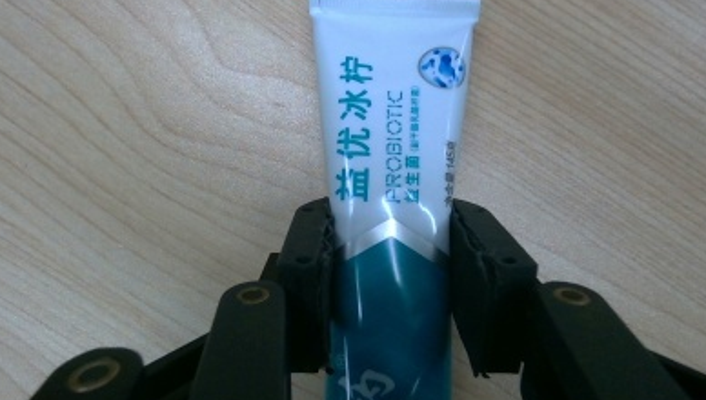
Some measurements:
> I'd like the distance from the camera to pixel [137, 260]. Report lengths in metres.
0.114
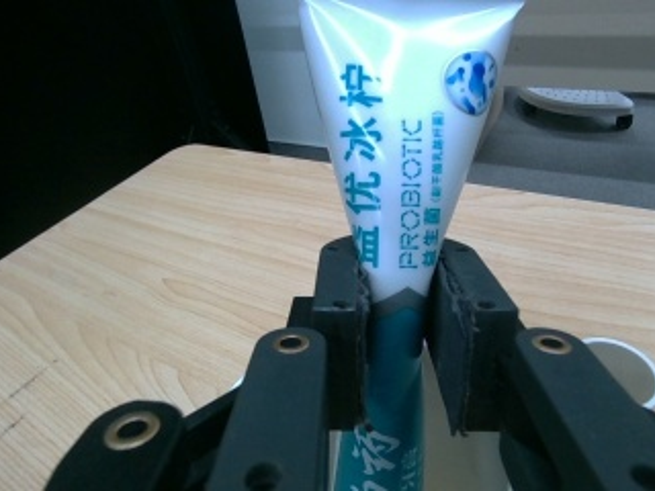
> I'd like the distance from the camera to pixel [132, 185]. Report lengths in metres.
0.456
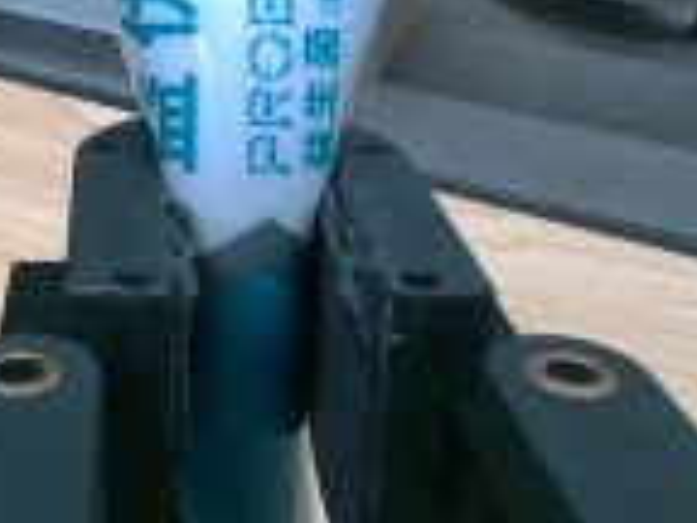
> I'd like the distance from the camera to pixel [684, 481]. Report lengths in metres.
0.067
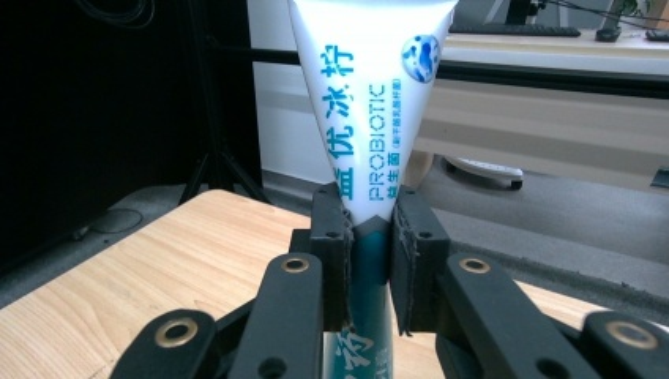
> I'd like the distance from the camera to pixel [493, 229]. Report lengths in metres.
1.462
